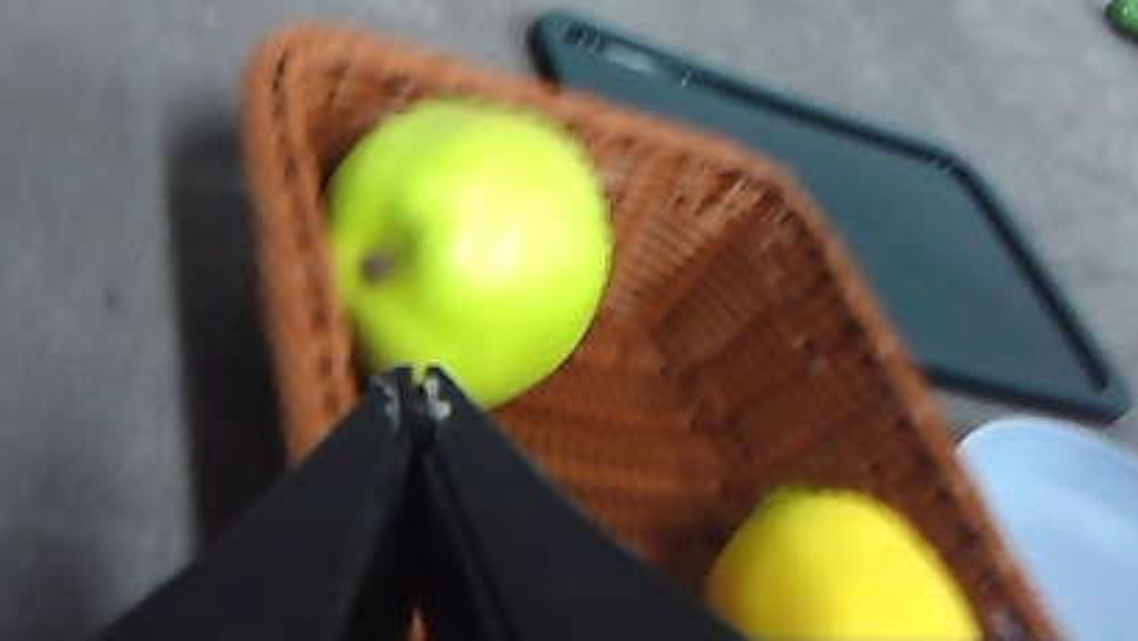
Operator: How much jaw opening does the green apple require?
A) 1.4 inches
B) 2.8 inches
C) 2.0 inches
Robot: B) 2.8 inches
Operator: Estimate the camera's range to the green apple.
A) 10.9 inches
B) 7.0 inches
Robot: A) 10.9 inches
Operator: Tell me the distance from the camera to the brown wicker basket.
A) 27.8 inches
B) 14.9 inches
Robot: B) 14.9 inches
